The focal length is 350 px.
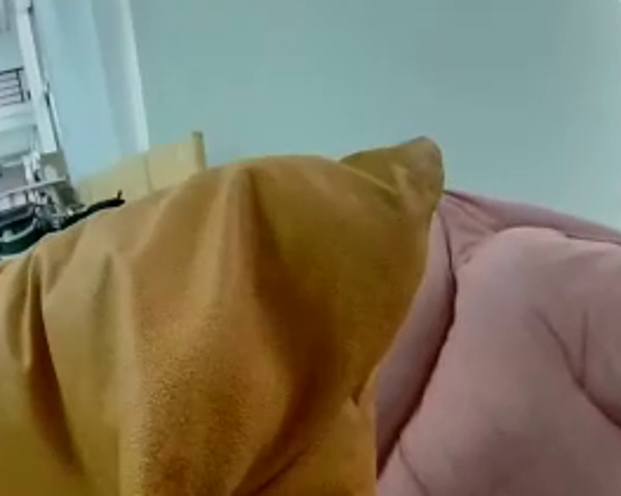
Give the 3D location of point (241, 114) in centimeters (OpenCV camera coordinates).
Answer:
(-19.3, -41.4, 108.8)

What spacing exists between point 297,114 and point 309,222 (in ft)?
2.936

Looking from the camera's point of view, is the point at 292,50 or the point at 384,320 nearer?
the point at 384,320

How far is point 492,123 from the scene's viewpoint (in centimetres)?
63.4

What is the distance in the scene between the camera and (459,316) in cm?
27.7

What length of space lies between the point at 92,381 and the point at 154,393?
26 mm

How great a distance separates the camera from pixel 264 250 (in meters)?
0.108

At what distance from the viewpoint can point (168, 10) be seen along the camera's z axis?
47.07 inches

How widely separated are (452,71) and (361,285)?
0.683 m

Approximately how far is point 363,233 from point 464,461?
0.203m

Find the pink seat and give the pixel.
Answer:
(615, 438)

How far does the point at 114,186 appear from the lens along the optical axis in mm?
1529

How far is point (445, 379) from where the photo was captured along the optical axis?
26.3cm

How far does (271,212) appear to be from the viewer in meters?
0.112

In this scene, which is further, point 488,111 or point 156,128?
point 156,128

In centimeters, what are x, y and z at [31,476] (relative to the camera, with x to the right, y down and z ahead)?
(-9.1, 7.5, 7.8)

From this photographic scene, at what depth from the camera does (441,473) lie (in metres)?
0.233

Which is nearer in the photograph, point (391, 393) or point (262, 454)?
point (262, 454)
